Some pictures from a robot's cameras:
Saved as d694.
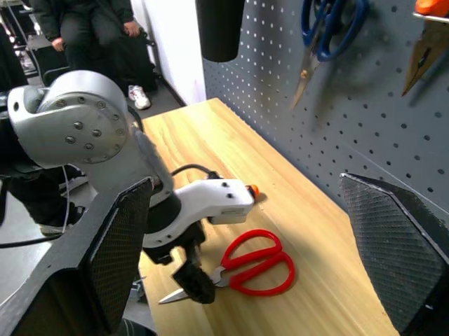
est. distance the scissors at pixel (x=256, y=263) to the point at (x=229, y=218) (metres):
0.105
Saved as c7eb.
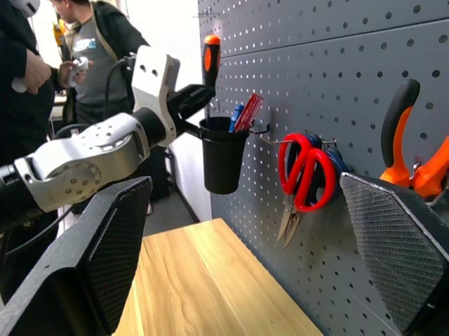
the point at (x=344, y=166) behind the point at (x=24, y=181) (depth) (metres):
0.040
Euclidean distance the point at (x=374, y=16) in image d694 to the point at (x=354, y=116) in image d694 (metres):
0.113
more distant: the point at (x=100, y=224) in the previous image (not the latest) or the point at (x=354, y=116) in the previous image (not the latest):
point at (x=354, y=116) in the previous image (not the latest)
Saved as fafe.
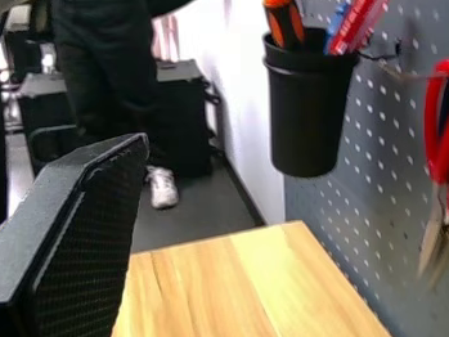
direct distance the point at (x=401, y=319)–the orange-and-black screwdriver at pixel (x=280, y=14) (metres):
0.320
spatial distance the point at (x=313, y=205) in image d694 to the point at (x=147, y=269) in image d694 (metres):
0.253
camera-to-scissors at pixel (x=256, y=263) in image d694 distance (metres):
0.355
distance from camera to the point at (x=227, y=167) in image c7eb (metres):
0.453
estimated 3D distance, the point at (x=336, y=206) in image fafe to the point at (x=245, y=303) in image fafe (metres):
0.157
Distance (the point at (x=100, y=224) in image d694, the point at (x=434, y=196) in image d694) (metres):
0.333
